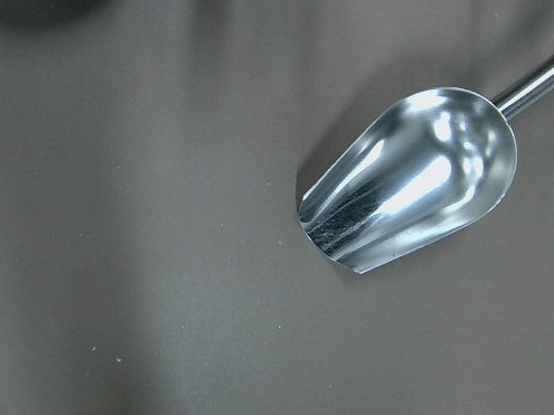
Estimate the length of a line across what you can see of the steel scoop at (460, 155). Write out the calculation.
Physical size ≈ 9.1 cm
Opposite edges: (428, 90), (488, 210)
Size in the image = sqrt((488 - 428)^2 + (210 - 90)^2) = 134 px
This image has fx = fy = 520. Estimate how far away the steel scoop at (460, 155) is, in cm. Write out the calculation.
Depth = focal length * physical size / size in the image = 520 * 9.1 / 134 = 35.3 cm
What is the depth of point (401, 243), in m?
0.366
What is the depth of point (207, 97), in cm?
36.2
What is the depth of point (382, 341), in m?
0.391
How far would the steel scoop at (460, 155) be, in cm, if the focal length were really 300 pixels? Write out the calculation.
Depth = focal length * physical size / size in the image = 300 * 9.1 / 134 = 20.4 cm
